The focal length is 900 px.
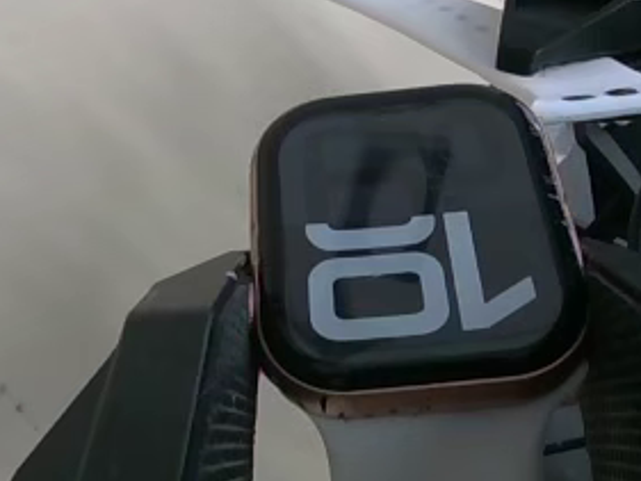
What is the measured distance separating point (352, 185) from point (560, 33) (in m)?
0.04

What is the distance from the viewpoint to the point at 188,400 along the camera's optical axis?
0.07m

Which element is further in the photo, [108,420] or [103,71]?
[103,71]

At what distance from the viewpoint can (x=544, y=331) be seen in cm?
8.7

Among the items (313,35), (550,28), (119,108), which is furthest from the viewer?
(313,35)

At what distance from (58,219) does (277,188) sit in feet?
0.32

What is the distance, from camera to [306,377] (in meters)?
0.09

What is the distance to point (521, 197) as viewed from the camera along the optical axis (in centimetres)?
9.8

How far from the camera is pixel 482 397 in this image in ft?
0.29

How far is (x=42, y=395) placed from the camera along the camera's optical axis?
0.17 metres

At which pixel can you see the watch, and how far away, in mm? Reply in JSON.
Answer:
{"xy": [414, 245], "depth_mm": 95}

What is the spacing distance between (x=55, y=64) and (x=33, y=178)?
32 mm

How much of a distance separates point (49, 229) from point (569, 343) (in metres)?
0.12

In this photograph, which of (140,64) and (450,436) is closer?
(450,436)

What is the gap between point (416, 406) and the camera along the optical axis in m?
0.09

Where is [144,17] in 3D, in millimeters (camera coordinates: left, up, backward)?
(45, 58, -230)

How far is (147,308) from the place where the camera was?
8.1 cm

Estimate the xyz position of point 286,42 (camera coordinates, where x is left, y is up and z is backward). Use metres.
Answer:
(0.011, 0.061, -0.274)
